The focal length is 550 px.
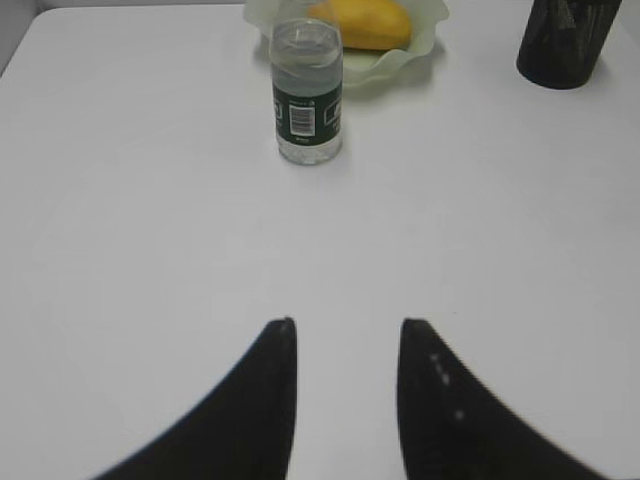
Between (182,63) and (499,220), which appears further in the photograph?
(182,63)

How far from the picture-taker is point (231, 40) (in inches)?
24.78

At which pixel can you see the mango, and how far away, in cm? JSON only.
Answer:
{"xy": [365, 21], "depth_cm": 56.7}

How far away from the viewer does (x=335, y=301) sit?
406mm

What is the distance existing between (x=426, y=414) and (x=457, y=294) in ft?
1.08

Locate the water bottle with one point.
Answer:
(306, 91)

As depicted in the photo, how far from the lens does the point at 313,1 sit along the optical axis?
1.296ft

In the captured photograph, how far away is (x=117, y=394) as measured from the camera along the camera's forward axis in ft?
1.20

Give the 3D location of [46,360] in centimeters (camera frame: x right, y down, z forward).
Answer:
(-18.2, 8.0, 38.1)

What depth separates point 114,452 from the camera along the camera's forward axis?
1.125ft

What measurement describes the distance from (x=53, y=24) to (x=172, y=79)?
194mm

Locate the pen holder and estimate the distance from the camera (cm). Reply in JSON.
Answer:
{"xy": [566, 24], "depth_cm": 51.3}

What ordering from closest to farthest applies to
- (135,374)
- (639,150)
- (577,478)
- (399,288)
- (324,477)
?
1. (577,478)
2. (324,477)
3. (135,374)
4. (399,288)
5. (639,150)

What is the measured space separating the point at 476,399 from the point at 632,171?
48.4cm

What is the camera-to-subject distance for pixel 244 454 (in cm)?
7.2

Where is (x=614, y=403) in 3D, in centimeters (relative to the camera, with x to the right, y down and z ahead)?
(18.8, 10.4, 35.6)

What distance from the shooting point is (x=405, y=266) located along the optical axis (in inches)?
16.74

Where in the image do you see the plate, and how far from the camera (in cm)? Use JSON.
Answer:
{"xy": [417, 45], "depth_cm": 56.9}

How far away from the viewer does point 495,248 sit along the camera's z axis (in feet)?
1.43

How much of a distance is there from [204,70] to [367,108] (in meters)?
0.18

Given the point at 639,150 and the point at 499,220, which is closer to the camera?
the point at 499,220
